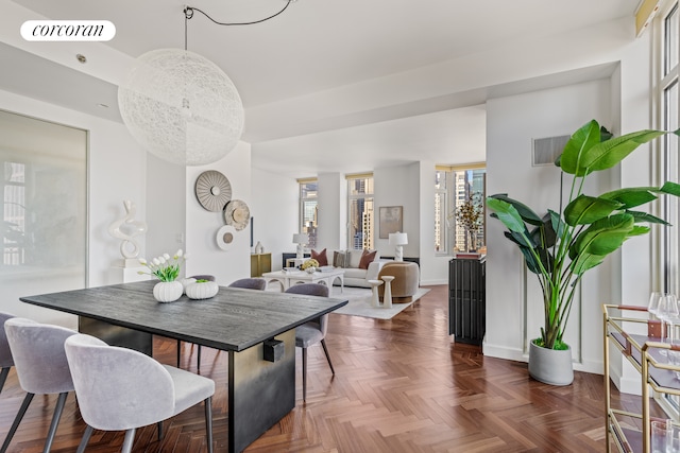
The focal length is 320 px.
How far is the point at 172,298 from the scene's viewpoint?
237cm

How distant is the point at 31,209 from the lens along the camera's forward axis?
3.55 meters

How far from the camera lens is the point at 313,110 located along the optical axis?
4.02m

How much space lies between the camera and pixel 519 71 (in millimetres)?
2951

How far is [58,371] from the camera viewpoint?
1.68 metres

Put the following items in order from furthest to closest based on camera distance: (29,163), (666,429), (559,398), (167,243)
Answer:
1. (167,243)
2. (29,163)
3. (559,398)
4. (666,429)

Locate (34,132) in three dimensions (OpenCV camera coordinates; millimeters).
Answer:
(-3382, -1047, 3580)

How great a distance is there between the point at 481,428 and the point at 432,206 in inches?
250

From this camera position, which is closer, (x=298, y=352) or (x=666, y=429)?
(x=666, y=429)

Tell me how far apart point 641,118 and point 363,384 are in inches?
123

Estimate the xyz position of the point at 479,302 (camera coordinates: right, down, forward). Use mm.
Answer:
(1605, 879, 3715)

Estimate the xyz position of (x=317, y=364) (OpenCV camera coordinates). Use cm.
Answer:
(-22, 135, 315)

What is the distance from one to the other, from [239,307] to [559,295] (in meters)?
2.79

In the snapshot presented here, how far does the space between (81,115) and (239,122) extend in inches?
120

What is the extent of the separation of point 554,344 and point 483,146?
15.1 feet

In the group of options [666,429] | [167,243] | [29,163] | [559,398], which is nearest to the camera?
[666,429]

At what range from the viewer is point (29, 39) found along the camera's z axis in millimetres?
2369

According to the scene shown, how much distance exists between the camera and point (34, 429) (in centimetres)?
207

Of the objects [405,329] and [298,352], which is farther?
[405,329]

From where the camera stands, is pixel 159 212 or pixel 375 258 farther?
pixel 375 258

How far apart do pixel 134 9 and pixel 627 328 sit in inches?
183

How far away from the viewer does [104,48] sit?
304 centimetres

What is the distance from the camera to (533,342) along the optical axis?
9.61 feet
